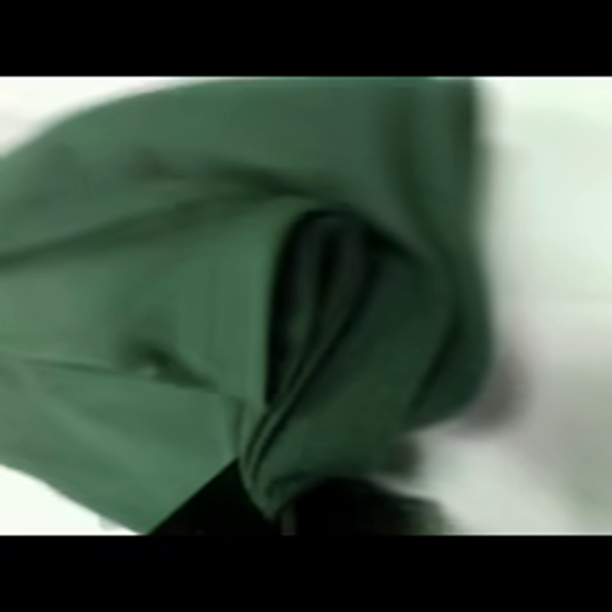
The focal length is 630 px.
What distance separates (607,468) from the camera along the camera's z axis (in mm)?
134

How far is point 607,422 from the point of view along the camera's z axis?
12.9 centimetres

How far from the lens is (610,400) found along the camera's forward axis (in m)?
0.127

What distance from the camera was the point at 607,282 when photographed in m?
0.116
